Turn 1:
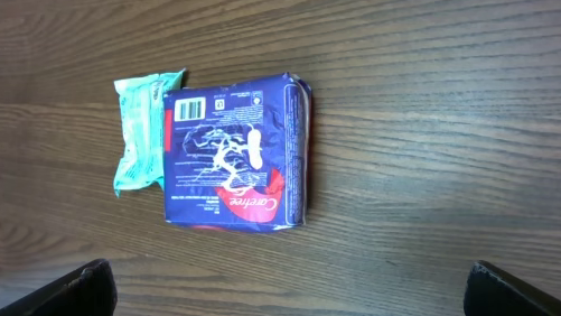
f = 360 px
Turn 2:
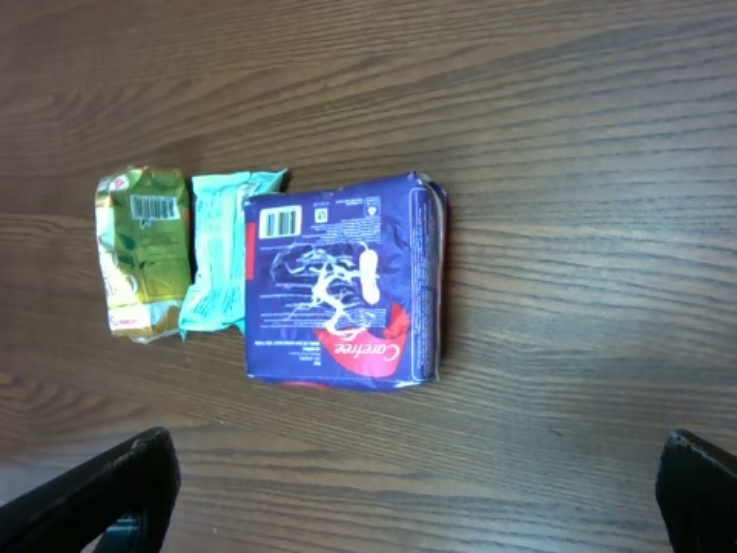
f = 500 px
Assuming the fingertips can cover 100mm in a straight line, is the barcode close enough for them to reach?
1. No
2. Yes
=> 1
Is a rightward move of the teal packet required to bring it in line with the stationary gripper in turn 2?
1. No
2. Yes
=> 2
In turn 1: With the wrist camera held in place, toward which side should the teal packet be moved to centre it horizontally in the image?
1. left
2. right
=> 2
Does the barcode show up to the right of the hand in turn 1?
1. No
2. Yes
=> 1
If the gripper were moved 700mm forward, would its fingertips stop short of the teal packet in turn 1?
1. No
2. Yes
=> 1
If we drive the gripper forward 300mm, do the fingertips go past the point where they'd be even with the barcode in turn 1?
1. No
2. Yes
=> 2
